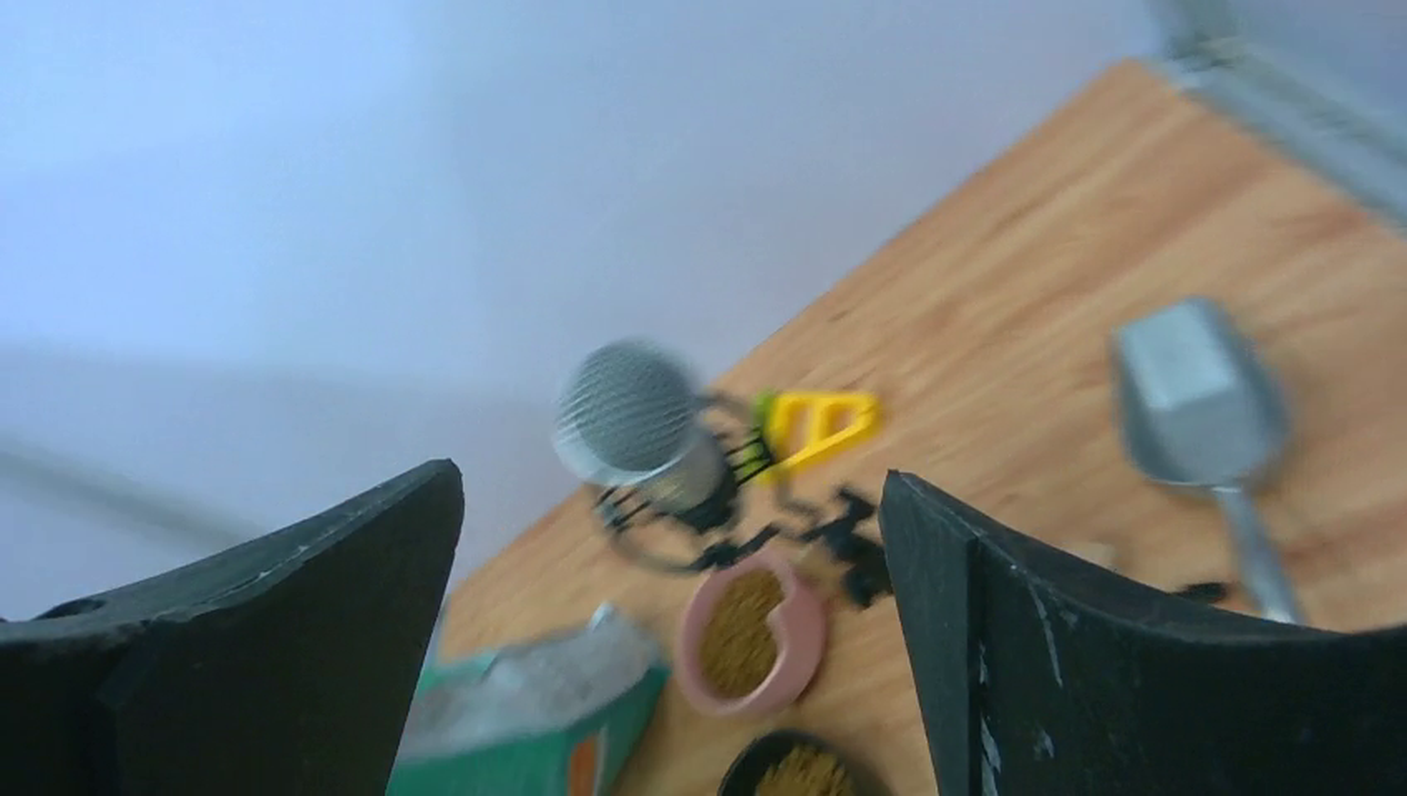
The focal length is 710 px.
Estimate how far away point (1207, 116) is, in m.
0.52
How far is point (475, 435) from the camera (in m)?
0.89
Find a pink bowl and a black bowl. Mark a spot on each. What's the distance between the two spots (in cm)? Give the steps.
Pink bowl: at (798, 617), depth ≈ 52.6 cm
Black bowl: at (769, 747), depth ≈ 48.8 cm
Offset across the image ≈ 8.2 cm
Depth offset = 52.6 - 48.8 = 3.8 cm
Distance = √(offset across the image² + depth offset²) = √(8.2² + 3.8²) = 9.0 cm
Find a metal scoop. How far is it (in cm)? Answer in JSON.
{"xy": [1203, 415], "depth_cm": 39.9}
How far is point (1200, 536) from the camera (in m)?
0.40
